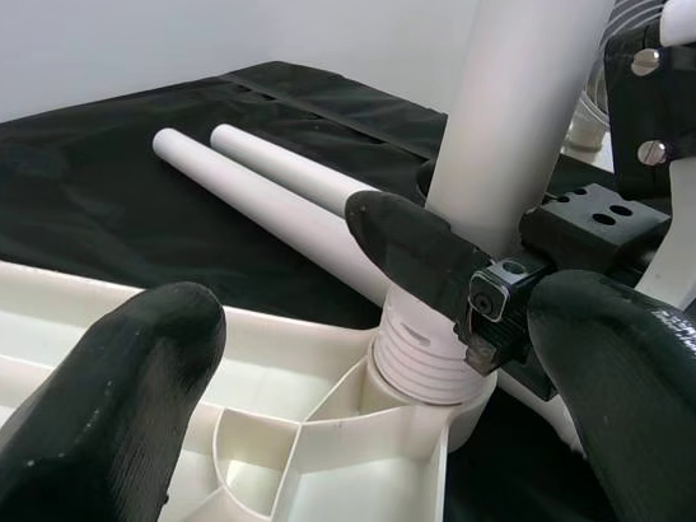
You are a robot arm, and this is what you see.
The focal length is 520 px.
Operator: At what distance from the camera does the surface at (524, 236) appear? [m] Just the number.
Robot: 0.17
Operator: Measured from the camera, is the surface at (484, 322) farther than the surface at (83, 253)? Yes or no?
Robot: No.
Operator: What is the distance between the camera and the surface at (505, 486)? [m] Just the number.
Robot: 0.22
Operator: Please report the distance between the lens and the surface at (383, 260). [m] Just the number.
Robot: 0.19
